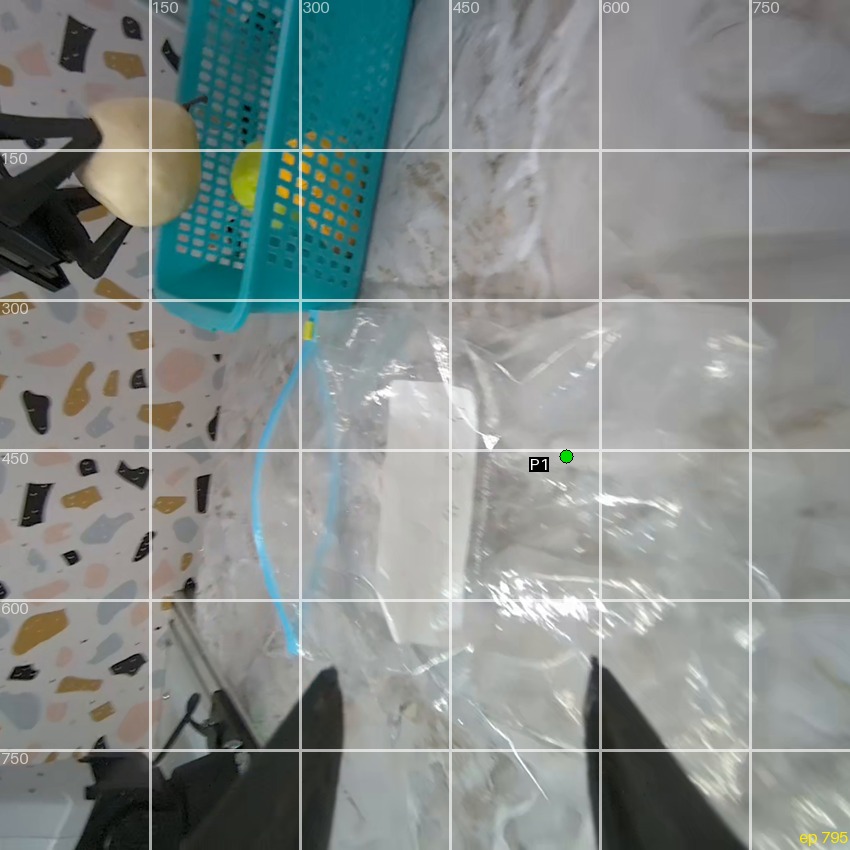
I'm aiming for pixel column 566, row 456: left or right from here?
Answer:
right
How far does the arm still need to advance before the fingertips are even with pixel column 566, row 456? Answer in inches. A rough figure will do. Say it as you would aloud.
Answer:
six inches
